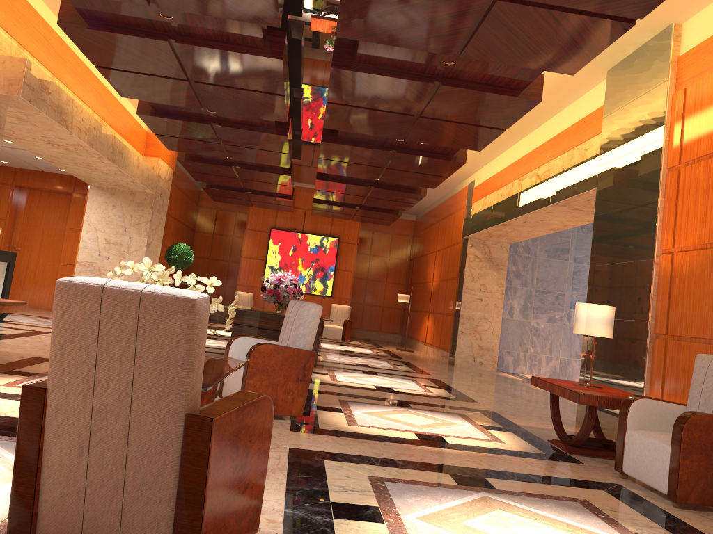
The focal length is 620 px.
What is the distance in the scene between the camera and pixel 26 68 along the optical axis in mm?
6637

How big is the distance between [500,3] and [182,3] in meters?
2.58

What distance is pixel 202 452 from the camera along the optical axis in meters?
1.97

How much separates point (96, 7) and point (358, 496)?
16.0ft

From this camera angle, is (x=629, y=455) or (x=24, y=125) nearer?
(x=629, y=455)

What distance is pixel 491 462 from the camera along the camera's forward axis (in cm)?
441

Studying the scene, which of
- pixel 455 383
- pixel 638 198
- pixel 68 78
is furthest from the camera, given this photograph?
pixel 455 383

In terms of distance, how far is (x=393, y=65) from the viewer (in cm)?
610

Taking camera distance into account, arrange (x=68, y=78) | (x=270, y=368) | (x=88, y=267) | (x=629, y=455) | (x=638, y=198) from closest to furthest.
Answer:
(x=629, y=455) < (x=270, y=368) < (x=638, y=198) < (x=68, y=78) < (x=88, y=267)

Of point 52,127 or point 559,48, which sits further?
point 52,127

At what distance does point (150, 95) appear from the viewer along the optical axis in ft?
25.6

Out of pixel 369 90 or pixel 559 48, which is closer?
pixel 559 48

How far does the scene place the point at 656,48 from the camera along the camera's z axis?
6383mm

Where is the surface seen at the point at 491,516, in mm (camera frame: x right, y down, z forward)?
(693, 1415, 3174)

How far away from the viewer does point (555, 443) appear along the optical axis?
540cm

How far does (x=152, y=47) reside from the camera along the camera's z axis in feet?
20.3

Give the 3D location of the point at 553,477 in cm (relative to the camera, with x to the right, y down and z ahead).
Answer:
(135, 161, 421)

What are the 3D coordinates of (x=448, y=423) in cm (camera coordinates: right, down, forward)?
(86, 171, 580)

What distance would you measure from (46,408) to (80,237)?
11341 mm

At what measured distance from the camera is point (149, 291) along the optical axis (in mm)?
2028

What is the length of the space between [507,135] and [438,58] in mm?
5070

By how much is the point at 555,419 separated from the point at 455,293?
797cm

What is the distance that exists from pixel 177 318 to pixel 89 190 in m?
11.7
